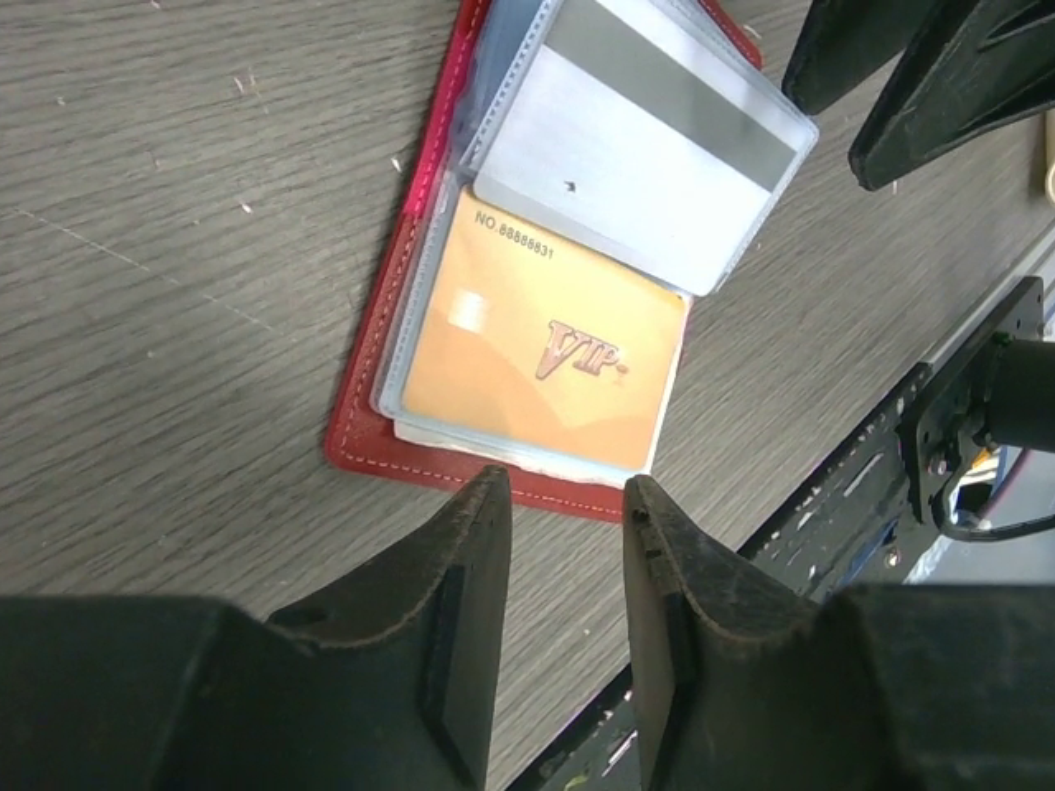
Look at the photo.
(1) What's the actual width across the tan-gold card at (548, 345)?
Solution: 0.052 meters
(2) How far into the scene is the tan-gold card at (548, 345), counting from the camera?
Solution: 0.182 meters
